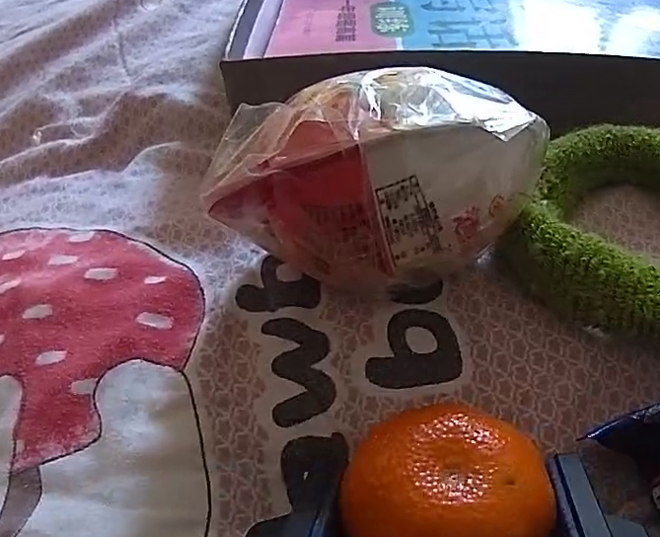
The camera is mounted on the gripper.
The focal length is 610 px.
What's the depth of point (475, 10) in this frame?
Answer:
284 mm
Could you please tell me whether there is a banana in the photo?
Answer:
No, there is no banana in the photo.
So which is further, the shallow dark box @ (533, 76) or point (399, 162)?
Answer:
the shallow dark box @ (533, 76)
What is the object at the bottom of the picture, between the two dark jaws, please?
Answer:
It is an orange citrus fruit, such as a mandarin.
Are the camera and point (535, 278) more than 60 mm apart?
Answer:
yes
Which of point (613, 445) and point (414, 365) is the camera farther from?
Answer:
point (414, 365)
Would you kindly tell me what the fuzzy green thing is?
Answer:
It is a fluffy, ring-shaped band that curves round like a loop.
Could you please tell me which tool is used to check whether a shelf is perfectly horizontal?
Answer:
A spirit level
